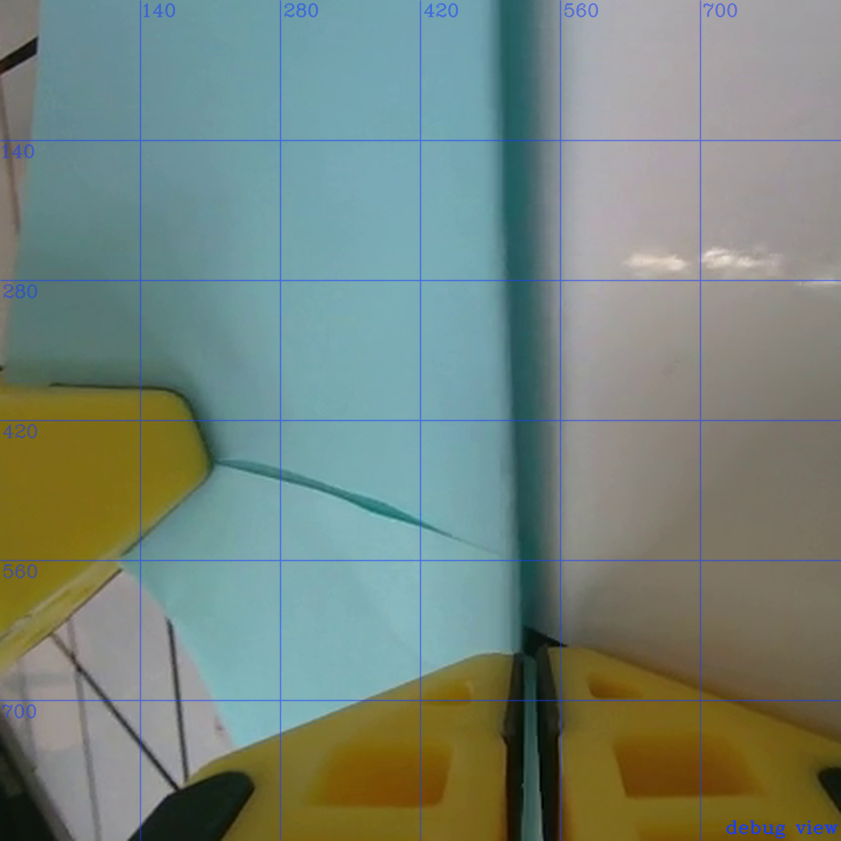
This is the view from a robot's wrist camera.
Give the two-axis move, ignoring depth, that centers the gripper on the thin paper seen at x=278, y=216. 38 millimeters to the left / 44 millimeters up.
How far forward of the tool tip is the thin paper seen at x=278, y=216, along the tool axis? 51 millimeters.
